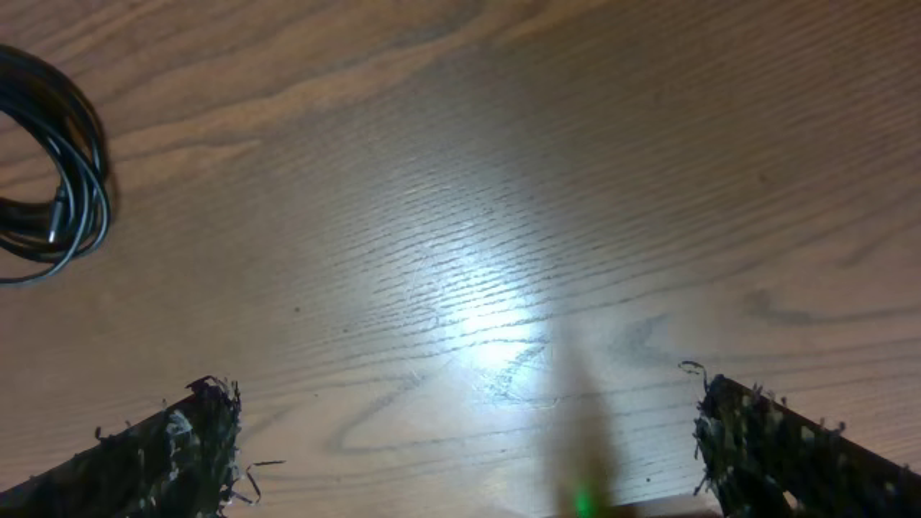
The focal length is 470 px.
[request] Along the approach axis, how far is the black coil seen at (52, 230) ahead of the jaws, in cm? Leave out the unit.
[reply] 19.1
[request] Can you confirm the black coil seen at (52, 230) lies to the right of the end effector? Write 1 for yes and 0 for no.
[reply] 0
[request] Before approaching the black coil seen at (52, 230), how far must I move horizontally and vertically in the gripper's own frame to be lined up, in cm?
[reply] left: 24.9 / down: 3.2
